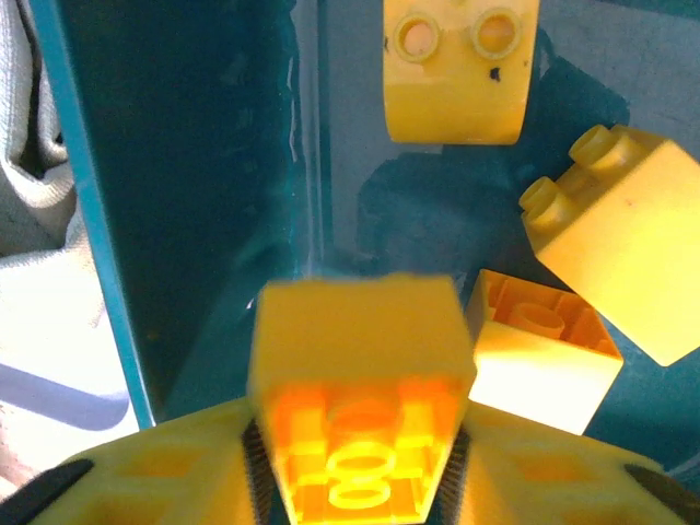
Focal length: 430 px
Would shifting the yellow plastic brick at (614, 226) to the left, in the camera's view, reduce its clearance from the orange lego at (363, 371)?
yes

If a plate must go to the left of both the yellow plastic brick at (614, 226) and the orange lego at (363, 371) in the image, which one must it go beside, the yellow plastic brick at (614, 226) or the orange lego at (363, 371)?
the orange lego

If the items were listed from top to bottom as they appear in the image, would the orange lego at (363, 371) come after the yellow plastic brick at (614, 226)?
yes

